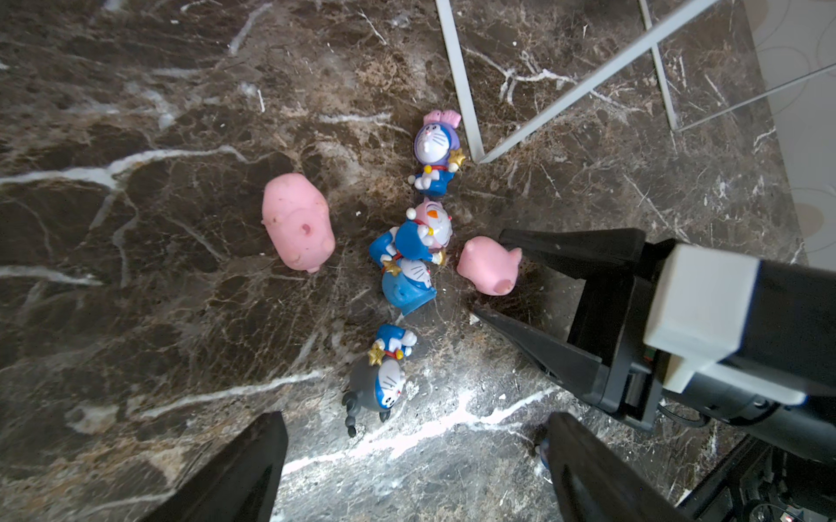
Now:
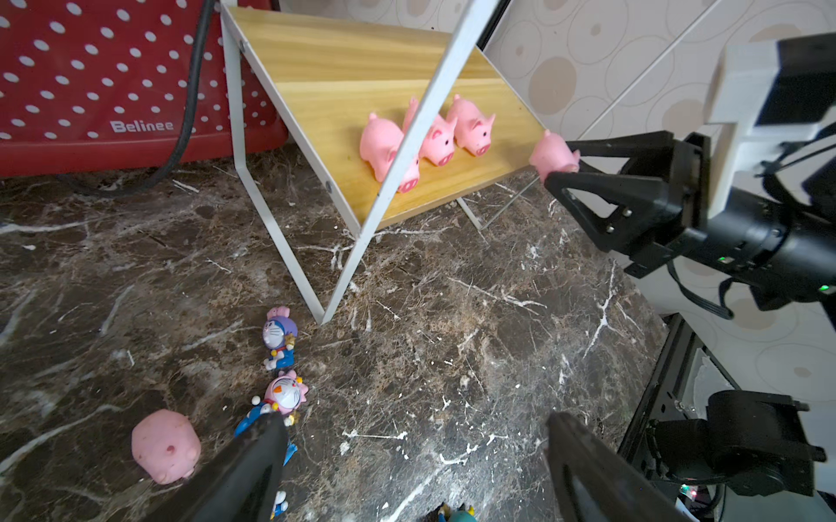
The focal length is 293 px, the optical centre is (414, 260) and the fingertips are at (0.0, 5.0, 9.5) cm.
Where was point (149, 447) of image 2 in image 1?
[285, 213]
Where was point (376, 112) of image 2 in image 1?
out of view
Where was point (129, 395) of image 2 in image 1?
[257, 147]
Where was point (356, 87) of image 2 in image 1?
out of view
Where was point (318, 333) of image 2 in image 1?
[470, 172]
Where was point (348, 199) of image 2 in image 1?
out of view
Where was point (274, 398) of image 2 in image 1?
[428, 222]
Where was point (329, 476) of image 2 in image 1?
[453, 340]
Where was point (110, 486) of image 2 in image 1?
[229, 246]
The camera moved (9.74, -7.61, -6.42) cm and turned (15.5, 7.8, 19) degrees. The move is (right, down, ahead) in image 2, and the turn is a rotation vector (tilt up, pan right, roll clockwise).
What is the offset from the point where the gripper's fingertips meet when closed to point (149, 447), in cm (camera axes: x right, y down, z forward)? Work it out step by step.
Same point in image 1: (285, 213)
Lens distortion: small, but non-square pixels can throw off triangulation
Estimated depth ≈ 19.3 cm
Right of the camera ≈ -17.6 cm
Down from the camera ≈ 11.6 cm
From the fingertips = (right, down, depth) - fingertips = (-17.6, 11.6, 19.3) - (0.0, 5.0, 9.5) = (-17.6, 6.6, 9.8) cm
Between the fingers? no
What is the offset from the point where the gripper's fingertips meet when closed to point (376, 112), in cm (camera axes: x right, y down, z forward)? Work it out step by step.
Same point in image 1: out of view, so can't triangulate
Estimated depth ≈ 23.5 cm
Right of the camera ≈ -3.1 cm
Down from the camera ≈ -11.2 cm
From the fingertips = (right, down, depth) - fingertips = (-3.1, -11.2, 23.5) - (0.0, 5.0, 9.5) = (-3.1, -16.2, 14.0) cm
Between the fingers? no
